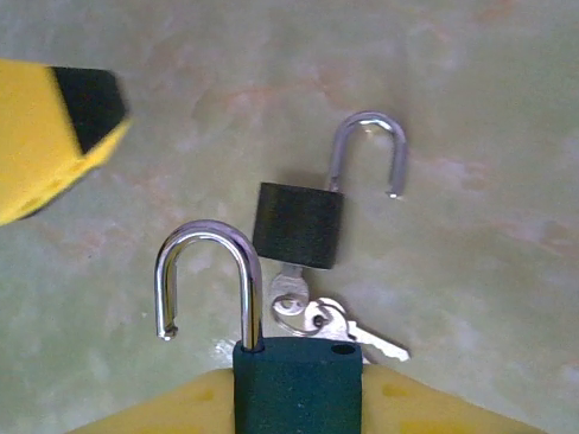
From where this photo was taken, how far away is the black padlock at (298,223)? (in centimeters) about 16.6 cm
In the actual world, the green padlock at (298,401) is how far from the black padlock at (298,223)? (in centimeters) about 8.9 cm
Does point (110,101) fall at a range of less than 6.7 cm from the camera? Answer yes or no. no
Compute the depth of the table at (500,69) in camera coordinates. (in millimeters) about 151 mm
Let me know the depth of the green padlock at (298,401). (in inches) about 3.3 in
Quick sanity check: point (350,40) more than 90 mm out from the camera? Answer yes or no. yes
